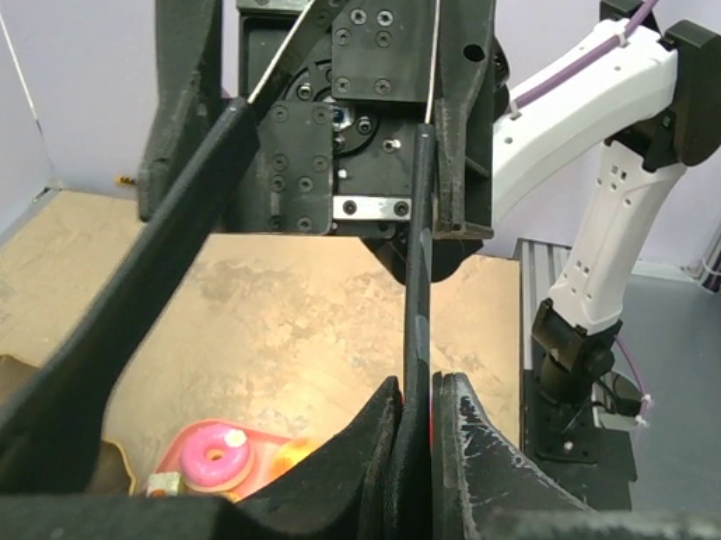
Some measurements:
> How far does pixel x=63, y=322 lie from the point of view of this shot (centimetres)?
77.7 centimetres or so.
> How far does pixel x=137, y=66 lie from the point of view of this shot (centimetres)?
87.6 centimetres or so.
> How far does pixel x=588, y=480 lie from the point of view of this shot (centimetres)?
60.4 centimetres or so.
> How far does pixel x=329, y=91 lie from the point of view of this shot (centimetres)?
22.7 centimetres or so.
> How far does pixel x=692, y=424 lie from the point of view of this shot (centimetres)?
66.1 centimetres or so.
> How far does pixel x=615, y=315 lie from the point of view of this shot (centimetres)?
56.7 centimetres or so.
